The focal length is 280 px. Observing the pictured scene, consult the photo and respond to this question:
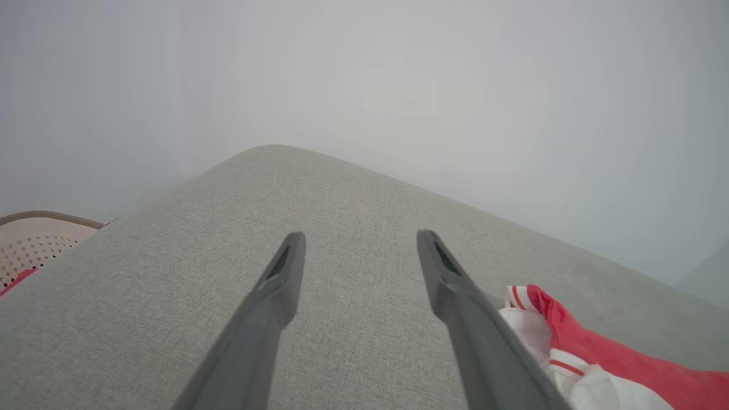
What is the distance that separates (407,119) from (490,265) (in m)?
0.354

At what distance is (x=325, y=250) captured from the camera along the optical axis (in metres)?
0.287

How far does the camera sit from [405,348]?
0.222 meters

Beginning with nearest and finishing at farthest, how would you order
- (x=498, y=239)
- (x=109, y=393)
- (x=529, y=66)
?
(x=109, y=393), (x=498, y=239), (x=529, y=66)

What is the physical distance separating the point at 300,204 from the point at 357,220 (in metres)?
0.074

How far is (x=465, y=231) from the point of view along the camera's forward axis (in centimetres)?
35.5

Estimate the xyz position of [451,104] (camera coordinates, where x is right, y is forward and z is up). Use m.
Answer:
(0.167, 0.537, 0.179)

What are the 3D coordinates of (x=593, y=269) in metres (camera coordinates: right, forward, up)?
(0.279, 0.333, -0.089)

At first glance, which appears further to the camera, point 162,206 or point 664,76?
point 664,76

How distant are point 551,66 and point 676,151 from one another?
292 millimetres

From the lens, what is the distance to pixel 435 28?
1.581 ft

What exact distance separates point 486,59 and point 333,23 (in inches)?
11.22

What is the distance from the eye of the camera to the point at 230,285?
0.237m

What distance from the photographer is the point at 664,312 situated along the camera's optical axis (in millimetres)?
293

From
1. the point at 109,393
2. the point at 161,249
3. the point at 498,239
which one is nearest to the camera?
the point at 109,393

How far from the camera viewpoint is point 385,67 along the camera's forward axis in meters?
0.527

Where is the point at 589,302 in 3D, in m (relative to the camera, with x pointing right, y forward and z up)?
(0.236, 0.286, -0.112)

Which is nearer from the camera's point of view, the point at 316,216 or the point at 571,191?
the point at 316,216

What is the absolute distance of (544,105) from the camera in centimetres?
50.5

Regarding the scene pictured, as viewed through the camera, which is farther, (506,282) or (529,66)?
(529,66)

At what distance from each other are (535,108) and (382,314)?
484 mm

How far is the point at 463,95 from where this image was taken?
20.69 inches

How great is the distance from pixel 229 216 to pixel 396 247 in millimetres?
189
